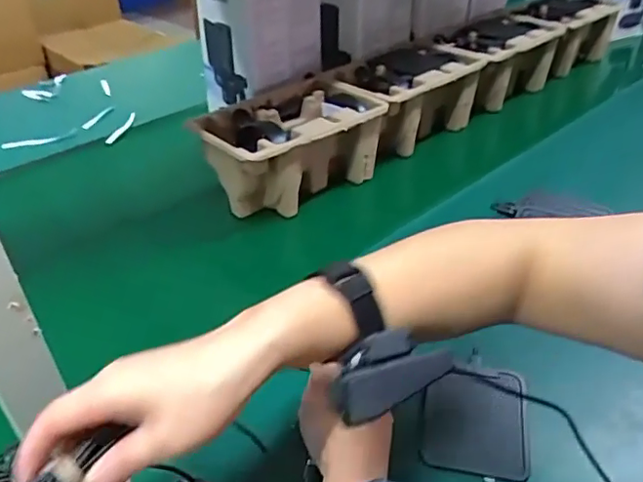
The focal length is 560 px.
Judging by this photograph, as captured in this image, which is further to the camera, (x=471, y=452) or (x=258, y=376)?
(x=471, y=452)

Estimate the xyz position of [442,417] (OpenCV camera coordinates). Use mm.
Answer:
(98, 142, 451)

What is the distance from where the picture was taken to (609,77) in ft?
3.936

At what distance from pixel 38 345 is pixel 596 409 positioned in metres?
0.423

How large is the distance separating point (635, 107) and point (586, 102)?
0.627 feet

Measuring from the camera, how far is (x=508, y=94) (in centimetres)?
96.3

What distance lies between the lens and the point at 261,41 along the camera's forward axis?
2.675ft

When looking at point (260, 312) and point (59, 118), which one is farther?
point (59, 118)

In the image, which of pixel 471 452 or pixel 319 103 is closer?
pixel 471 452

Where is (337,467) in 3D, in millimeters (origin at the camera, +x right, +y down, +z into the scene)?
(10, 143, 350)

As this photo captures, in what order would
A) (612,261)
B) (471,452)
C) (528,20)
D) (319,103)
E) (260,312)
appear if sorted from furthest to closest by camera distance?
(528,20)
(319,103)
(471,452)
(612,261)
(260,312)

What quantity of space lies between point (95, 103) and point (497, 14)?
30.20 inches

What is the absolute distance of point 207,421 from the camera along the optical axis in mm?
286

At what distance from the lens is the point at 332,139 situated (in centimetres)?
69.3

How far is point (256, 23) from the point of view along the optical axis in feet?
2.582

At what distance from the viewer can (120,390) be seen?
282 millimetres

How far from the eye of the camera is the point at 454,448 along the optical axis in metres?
0.430

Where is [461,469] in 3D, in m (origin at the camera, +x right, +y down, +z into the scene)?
(0.104, 0.171, 0.416)

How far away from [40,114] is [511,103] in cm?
87.2

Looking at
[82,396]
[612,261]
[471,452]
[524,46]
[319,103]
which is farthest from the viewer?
[524,46]

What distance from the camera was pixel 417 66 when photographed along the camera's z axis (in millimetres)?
845

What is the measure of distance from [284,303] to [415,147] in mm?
565

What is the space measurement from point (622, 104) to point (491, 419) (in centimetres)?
72.6
